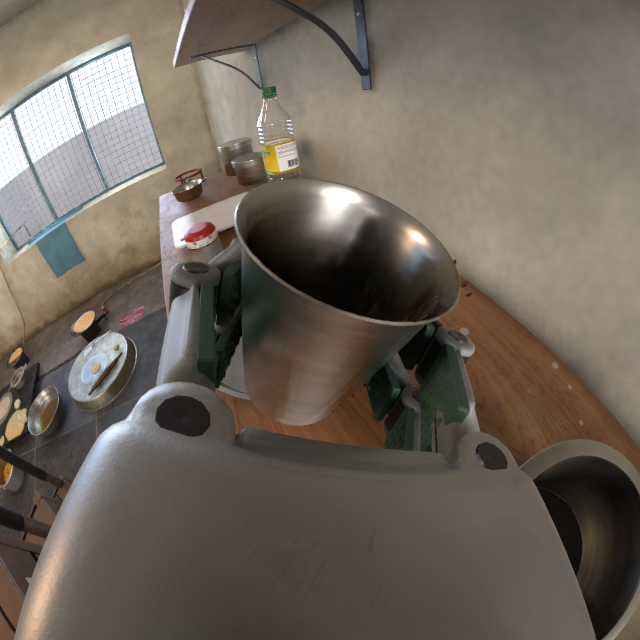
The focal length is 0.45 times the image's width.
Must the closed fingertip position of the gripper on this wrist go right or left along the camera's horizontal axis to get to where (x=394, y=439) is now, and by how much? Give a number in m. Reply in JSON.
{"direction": "right", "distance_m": 0.030}

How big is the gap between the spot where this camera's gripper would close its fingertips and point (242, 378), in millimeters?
212

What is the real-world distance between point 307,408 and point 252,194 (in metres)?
0.086

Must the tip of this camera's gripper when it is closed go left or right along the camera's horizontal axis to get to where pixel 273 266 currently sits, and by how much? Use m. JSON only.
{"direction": "left", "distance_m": 0.019}

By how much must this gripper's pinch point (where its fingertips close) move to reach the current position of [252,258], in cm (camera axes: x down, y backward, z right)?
(-1.5, 6.4, -1.4)

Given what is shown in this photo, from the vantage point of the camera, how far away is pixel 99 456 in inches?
0.97

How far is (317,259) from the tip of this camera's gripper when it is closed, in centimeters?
3.0

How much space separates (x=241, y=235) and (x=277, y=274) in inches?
2.41

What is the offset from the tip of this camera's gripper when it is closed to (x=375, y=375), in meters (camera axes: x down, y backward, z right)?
(0.025, -0.001, 0.028)

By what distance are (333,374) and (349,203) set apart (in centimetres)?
7.1

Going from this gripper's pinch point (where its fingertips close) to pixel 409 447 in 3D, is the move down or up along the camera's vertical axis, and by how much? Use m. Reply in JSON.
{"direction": "down", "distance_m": 0.041}

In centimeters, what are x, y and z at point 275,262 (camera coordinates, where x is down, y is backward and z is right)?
(-2.5, -12.4, -2.0)

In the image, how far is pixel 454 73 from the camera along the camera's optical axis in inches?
8.77

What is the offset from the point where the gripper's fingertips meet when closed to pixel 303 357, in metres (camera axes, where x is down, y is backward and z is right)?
(0.010, 0.046, -0.003)

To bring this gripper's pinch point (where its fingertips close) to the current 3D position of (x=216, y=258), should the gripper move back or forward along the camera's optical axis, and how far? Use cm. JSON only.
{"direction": "back", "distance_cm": 3.4}

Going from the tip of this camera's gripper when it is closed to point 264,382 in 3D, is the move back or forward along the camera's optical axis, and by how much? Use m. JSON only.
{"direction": "back", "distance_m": 0.019}

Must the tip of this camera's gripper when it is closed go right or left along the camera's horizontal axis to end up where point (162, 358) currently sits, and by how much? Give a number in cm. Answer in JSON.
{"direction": "left", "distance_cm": 3.2}

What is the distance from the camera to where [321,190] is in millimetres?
109

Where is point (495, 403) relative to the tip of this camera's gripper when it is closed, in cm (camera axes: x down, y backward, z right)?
(8.7, -12.5, 18.7)

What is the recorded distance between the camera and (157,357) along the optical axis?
1.403m
